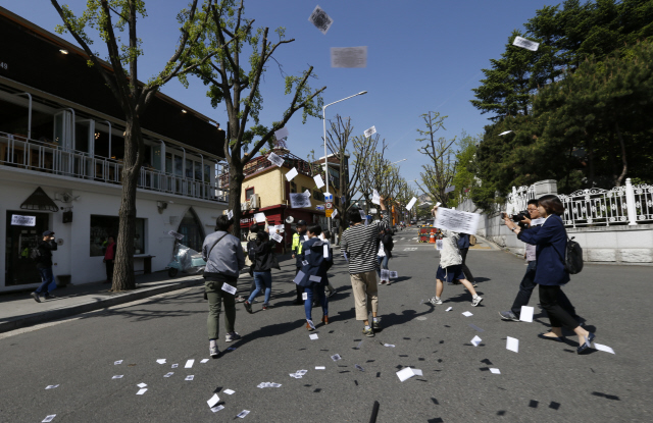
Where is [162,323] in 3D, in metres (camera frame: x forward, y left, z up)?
(6.34, 3.01, -2.06)

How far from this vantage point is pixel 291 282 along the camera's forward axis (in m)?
10.6

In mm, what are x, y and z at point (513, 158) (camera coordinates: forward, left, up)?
(16922, -9173, 2599)

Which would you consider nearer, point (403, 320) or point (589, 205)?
point (403, 320)

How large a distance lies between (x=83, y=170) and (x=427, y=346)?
13.9 metres

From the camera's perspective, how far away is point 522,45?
9.54 meters

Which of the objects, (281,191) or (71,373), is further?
(281,191)

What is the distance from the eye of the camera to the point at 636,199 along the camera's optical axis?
34.3ft

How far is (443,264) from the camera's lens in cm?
636

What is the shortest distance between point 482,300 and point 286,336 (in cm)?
396

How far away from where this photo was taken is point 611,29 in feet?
75.7

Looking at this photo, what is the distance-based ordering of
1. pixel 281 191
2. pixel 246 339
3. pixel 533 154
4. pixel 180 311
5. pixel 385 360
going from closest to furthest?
pixel 385 360, pixel 246 339, pixel 180 311, pixel 533 154, pixel 281 191

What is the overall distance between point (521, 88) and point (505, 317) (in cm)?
2546

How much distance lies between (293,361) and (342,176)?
83.6ft

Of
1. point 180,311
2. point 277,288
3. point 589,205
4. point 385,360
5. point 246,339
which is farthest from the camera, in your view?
point 589,205

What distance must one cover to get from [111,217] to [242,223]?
58.3 ft

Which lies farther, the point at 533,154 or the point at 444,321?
the point at 533,154

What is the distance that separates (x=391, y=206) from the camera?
53.0 meters

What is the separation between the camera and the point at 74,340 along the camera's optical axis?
5492 mm

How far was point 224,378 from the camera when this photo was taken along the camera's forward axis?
141 inches

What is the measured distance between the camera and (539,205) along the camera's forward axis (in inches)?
171

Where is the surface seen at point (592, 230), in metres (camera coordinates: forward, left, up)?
(11.36, -8.74, -0.64)

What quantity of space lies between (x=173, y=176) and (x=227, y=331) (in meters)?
14.2
